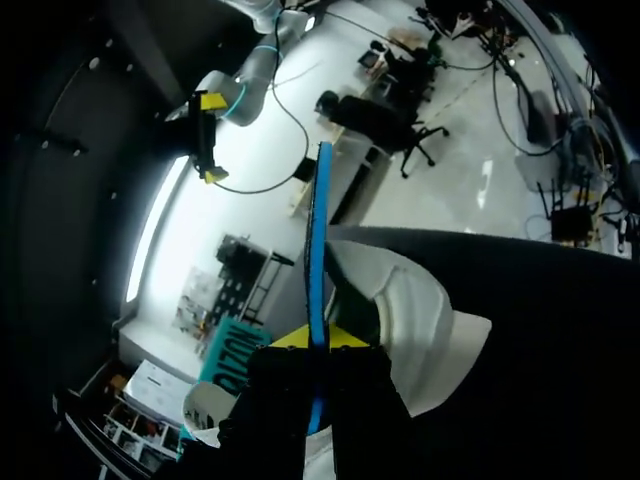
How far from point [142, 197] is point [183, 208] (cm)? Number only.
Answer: 74.0
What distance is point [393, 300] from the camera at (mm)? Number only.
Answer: 102
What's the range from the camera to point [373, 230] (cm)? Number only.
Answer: 35.3
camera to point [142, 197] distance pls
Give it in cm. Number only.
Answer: 225.9
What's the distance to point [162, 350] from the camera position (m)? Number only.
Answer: 2.402
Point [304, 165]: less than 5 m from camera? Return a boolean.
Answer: true
